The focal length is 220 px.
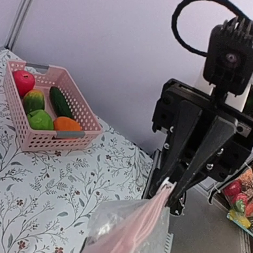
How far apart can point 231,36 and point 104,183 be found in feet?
1.64

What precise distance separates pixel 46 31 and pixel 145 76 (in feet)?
1.35

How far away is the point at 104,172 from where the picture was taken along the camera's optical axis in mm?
593

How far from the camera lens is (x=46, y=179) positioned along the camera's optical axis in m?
0.47

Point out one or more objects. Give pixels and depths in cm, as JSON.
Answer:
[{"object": "pink basket", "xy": [46, 138], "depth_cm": 47.9}]

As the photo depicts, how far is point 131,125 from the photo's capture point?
825mm

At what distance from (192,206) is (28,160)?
55.7 centimetres

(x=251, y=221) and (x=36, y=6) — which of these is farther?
(x=251, y=221)

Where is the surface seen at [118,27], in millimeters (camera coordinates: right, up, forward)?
(-18, 329, 688)

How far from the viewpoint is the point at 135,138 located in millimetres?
843

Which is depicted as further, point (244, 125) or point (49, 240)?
point (49, 240)

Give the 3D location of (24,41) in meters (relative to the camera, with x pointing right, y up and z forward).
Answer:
(-0.403, 0.350, 0.789)

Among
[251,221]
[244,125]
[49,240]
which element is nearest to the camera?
[244,125]

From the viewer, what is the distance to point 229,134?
0.540 feet

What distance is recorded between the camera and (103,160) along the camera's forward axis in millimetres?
626

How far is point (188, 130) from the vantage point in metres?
0.17

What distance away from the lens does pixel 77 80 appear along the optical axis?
0.81m

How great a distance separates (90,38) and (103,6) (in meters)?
0.12
